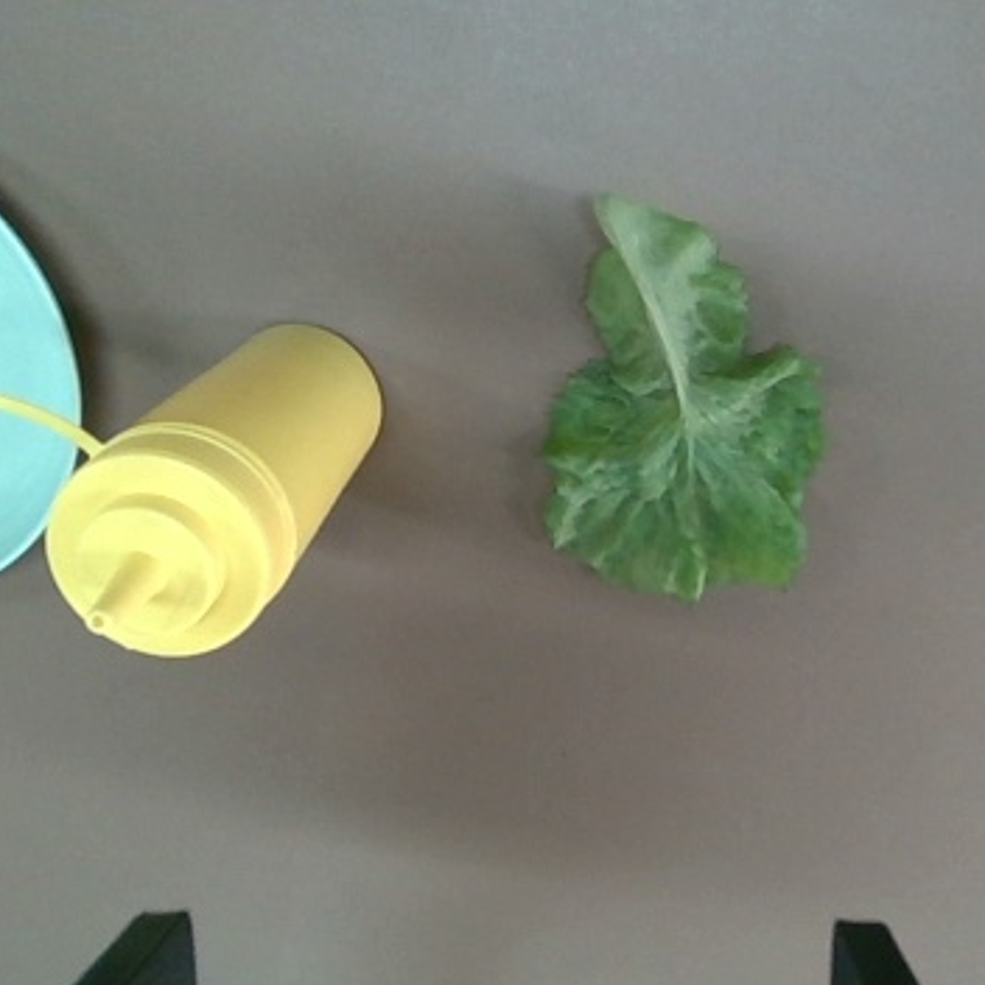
With columns numbered from the right edge, is the column shift that would bring the leaf to the centre negative or positive?
=> positive
Swiping the leaf away from the gripper: right or left, from the camera's view?
=> right
